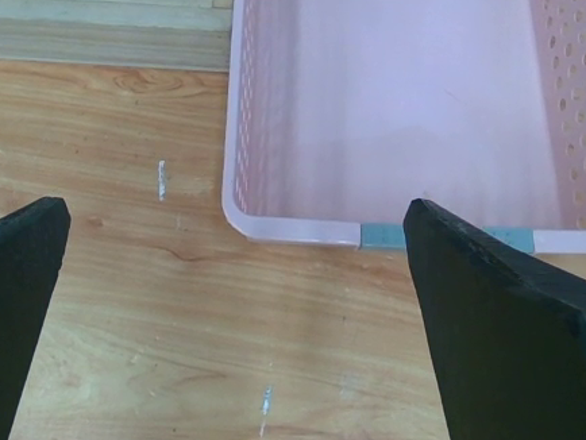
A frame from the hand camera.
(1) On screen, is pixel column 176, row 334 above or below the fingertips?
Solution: Below.
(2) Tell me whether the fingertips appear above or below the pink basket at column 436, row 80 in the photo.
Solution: Below.
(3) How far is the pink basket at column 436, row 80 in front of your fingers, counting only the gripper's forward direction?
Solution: 20 centimeters.
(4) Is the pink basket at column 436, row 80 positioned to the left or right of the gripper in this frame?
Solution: Right.
